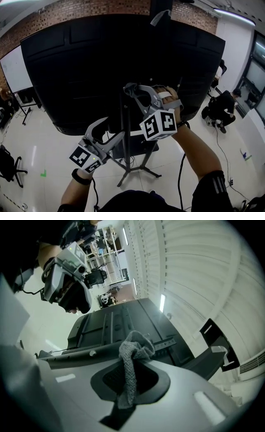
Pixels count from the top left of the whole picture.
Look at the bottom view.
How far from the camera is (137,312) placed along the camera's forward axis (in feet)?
1.351

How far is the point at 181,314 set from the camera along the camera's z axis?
1519mm

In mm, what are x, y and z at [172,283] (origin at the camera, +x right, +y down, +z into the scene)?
(1144, -1224, 1426)

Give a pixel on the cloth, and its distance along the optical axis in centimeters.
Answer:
(134,344), 10.2 centimeters

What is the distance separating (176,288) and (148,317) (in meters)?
1.772

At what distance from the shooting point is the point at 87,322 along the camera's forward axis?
44.6 cm

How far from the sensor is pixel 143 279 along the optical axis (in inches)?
113.92

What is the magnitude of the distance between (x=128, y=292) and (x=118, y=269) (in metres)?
1.987

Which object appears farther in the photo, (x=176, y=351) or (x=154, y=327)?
(x=154, y=327)

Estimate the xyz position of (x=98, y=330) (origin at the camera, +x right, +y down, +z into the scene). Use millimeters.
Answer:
(-214, 28, 364)

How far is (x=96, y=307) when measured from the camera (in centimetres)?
292.0

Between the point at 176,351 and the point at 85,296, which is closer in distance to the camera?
the point at 85,296

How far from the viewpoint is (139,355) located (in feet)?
0.308

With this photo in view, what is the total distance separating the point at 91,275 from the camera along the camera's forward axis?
154.2cm

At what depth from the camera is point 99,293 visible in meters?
3.688

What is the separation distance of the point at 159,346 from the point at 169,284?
7.090 feet

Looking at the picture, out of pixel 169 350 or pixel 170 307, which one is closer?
pixel 169 350

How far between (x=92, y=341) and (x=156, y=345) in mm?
334
